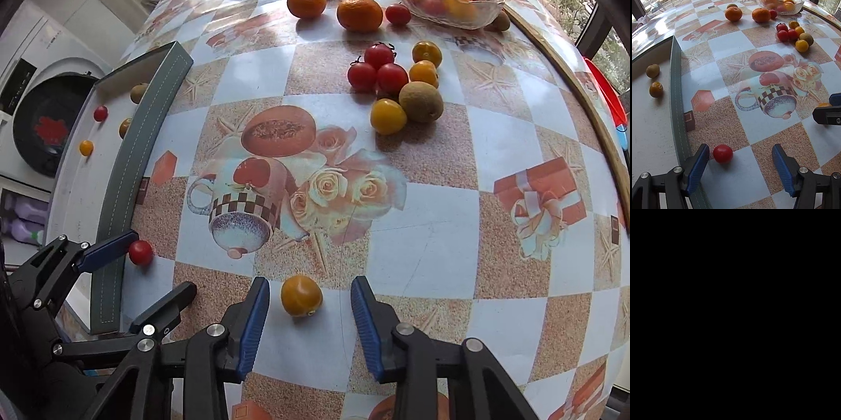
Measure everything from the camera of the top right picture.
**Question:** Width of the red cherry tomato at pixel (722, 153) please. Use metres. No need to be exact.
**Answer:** 0.02 metres

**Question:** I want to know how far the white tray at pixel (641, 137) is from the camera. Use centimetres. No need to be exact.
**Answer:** 13 centimetres

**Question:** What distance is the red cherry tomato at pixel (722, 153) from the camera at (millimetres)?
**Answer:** 109 millimetres

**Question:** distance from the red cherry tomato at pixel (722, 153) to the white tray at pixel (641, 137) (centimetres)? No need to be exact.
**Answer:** 13 centimetres

